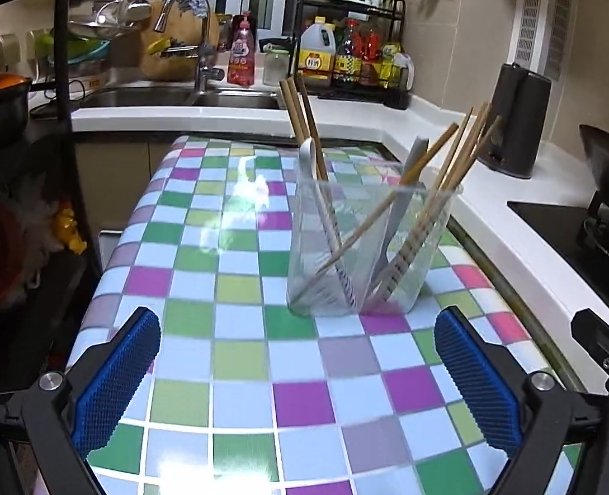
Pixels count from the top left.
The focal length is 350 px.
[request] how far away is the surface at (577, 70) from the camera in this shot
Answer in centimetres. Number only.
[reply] 69.2
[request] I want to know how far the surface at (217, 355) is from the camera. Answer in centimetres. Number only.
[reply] 29.6
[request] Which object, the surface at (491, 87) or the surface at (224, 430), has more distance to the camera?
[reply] surface at (491, 87)
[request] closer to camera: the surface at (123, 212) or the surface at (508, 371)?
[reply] surface at (508, 371)
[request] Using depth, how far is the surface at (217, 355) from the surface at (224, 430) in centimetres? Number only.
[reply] 7.6
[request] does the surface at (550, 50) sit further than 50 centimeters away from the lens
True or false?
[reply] True.
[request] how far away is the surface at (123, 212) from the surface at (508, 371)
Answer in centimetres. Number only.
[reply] 97.3
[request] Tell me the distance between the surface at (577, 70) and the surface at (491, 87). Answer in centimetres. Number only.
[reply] 31.0
